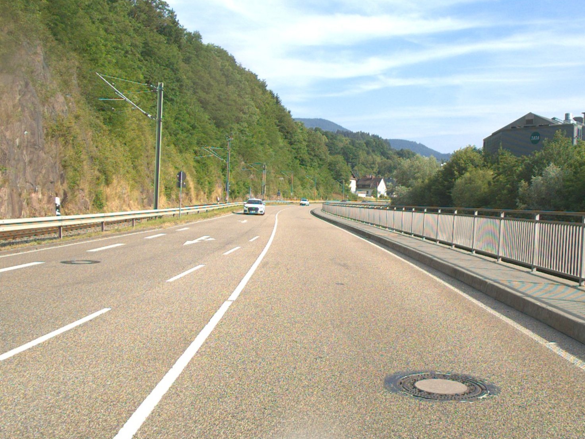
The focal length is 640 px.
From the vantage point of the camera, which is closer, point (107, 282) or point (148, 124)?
point (107, 282)

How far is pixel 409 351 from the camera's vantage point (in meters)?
6.29

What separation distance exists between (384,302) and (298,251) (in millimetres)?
8449

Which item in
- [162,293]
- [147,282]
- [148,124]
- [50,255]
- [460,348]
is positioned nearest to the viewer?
[460,348]

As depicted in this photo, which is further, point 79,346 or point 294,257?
point 294,257

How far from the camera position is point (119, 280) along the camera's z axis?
11.5 metres

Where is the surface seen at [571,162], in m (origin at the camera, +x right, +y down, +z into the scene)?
(29.92, -5.81, 67.25)

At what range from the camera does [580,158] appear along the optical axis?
6924cm

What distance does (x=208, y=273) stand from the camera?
40.9 ft

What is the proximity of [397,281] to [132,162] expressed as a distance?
54.0m

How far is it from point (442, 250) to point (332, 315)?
8.62 m

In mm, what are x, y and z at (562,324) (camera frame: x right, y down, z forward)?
(3317, 1229, 7741)

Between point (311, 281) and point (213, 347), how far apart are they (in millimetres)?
5026

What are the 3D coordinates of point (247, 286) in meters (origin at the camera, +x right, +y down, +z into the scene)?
(-0.74, 1.07, 10.79)

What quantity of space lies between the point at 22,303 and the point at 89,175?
129 feet

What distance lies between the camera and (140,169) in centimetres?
6443

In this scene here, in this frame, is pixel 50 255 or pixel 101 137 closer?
pixel 50 255

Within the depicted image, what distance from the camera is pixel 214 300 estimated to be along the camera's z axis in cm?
934

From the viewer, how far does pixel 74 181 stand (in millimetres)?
42397

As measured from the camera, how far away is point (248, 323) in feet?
25.0

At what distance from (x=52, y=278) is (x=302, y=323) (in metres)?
5.83

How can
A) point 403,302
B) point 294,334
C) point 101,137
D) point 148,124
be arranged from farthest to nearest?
point 148,124 → point 101,137 → point 403,302 → point 294,334

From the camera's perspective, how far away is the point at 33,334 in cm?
698
